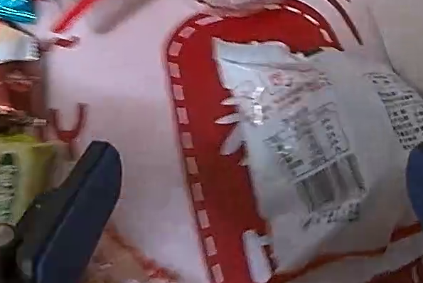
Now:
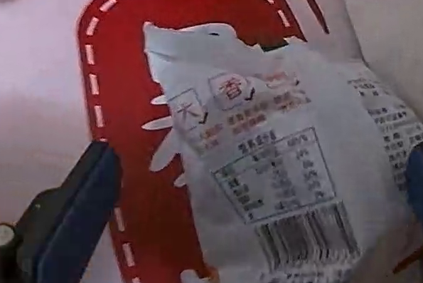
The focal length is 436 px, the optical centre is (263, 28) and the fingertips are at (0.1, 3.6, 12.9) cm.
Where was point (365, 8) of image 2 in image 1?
[386, 23]
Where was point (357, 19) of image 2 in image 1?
[383, 32]
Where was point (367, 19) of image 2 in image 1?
[388, 31]
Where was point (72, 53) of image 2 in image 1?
[159, 69]
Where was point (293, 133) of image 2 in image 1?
[319, 108]
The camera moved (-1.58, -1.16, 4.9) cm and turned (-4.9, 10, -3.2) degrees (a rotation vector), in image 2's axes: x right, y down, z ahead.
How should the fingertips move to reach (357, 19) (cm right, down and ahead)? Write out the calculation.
In image 1: (383, 32)
Lens distortion: small
Corrected for the turn = (383, 32) rotated by (4.9, -10, 3.2) degrees = (305, -1)
Parallax in x = 305 - 357 = -52 px
Pixels from centre = 305 - 263 = 42 px
Depth = (focal length * move right - pixels from centre * move ahead) / parallax = (436 * (-1.58) - 42 * 4.9) / (-52) = (-688.88 - 205.8) / (-52) = -894.68 / (-52) = 17.2 cm
Right of the camera = (x - centre x) * depth / focal length = (357 - 263) * 17.2 / 436 = 3.7 cm
Down from the camera = (y - centre y) * depth / focal length = (19 - 28) * 17.2 / 436 = -0.4 cm
Offset = (right, down, depth) - fingertips = (3.7, -0.4, 17.2) - (0.1, 3.6, 12.9) = (3.6, -4.0, 4.3) cm
If I closed now, would that point be between the fingertips? no
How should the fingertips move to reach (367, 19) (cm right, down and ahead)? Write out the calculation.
In image 1: (388, 31)
Lens distortion: small
Corrected for the turn = (388, 31) rotated by (4.9, -10, 3.2) degrees = (310, -1)
Parallax in x = 310 - 367 = -57 px
Pixels from centre = 310 - 263 = 47 px
Depth = (focal length * move right - pixels from centre * move ahead) / parallax = (436 * (-1.58) - 47 * 4.9) / (-57) = (-688.88 - 230.3) / (-57) = -919.18 / (-57) = 16.1 cm
Right of the camera = (x - centre x) * depth / focal length = (367 - 263) * 16.1 / 436 = 3.8 cm
Down from the camera = (y - centre y) * depth / focal length = (19 - 28) * 16.1 / 436 = -0.3 cm
Offset = (right, down, depth) - fingertips = (3.8, -0.3, 16.1) - (0.1, 3.6, 12.9) = (3.7, -3.9, 3.2) cm
If I closed now, would that point be between the fingertips? no
